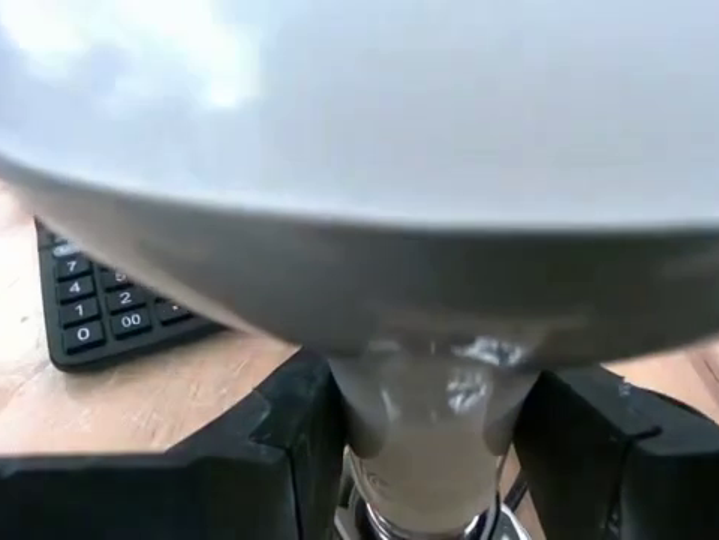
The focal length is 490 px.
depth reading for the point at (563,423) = 73mm
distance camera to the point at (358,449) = 90mm
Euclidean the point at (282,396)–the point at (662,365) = 240mm
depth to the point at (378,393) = 72mm
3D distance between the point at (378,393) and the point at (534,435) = 32mm
